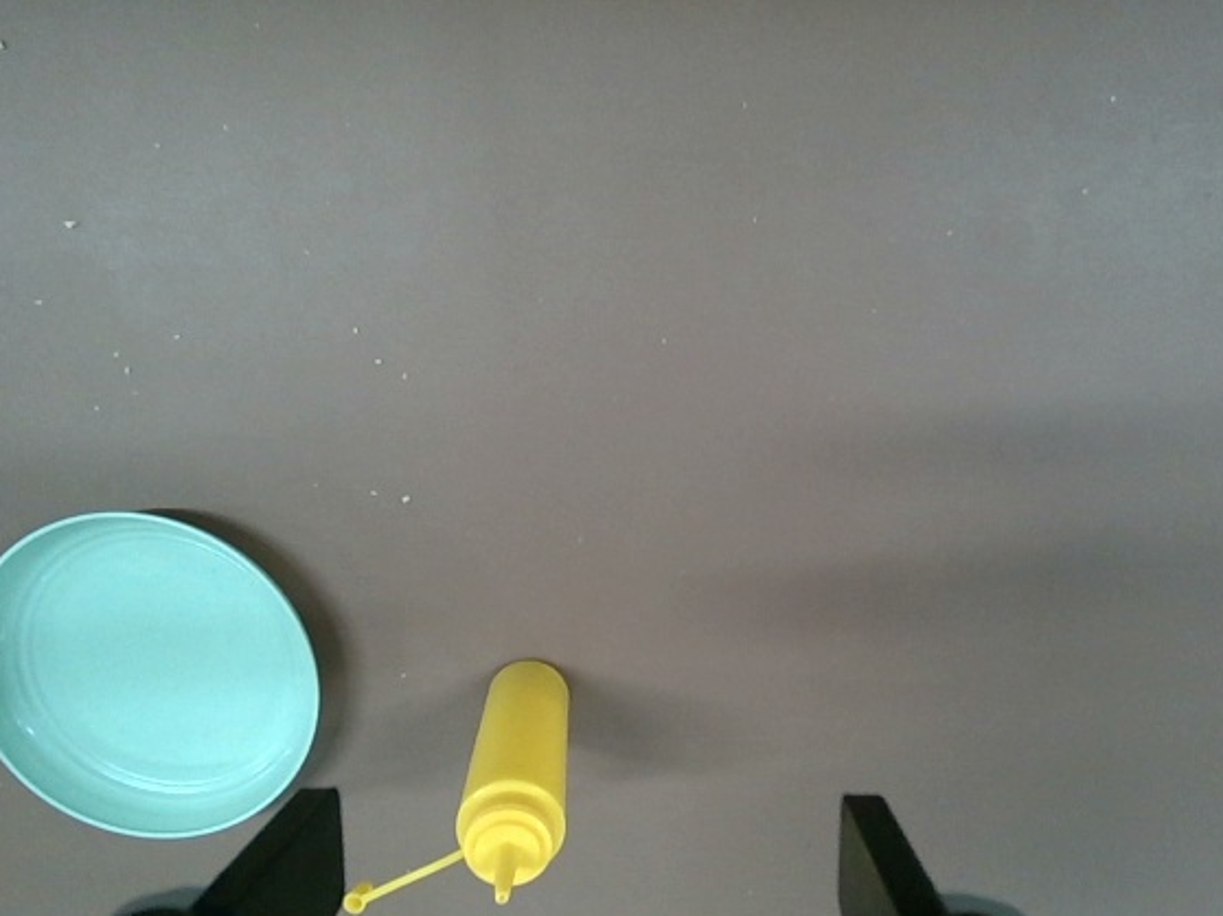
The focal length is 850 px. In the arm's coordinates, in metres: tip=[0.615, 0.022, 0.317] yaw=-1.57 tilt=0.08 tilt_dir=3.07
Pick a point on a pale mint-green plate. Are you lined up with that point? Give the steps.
Pale mint-green plate: at (141, 680)
Spot straight below the gripper: (634, 498)
Gap right in the picture ≈ -0.294 m
Gap up in the picture ≈ -0.108 m
Picture right, in the arm's axes = (cos(yaw), sin(yaw)) = (cos(-1.57), sin(-1.57)) = (0.001, -1.000)
Picture up, in the arm's axes = (-sin(yaw), cos(yaw)) = (1.000, 0.001)
Move = gap right * picture right + gap up * picture up = -0.294 * (0.001, -1.000) + (-0.108) * (1.000, 0.001) = (-0.108, 0.294) m
Target = tip + move = (0.615, 0.022) + (-0.108, 0.294) = (0.507, 0.316) m
Distance to move = sqrt((-0.108)^2 + 0.294^2) = 0.313 m
Lined up (within 0.02 m)? 0.313 >= 0.02, so no
